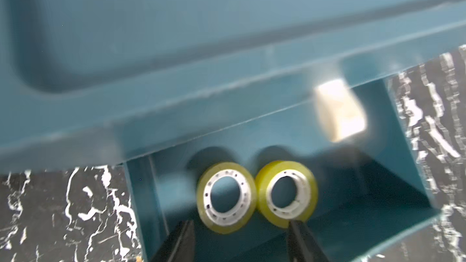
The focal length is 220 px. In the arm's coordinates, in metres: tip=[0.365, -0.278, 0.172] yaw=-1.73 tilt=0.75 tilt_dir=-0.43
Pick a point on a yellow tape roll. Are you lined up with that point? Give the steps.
Yellow tape roll: at (298, 211)
Going straight down, the gripper lands at: (218, 203)
Error right in the picture: about 0.062 m
Error up in the picture: about -0.006 m
Picture right, in the arm's axes = (cos(yaw), sin(yaw)) = (cos(-1.73), sin(-1.73)) = (-0.159, -0.987)
Picture up, in the arm's axes = (-sin(yaw), cos(yaw)) = (0.987, -0.159)
Move = error right * picture right + error up * picture up = 0.062 * (-0.159, -0.987) + (-0.006) * (0.987, -0.159) = (-0.016, -0.060) m
New position = tip + move = (0.365, -0.278) + (-0.016, -0.060) = (0.349, -0.338) m
Length of the move = sqrt((-0.016)^2 + (-0.060)^2) = 0.062 m
Lined up (within 0.02 m)? 0.062 >= 0.02, so no
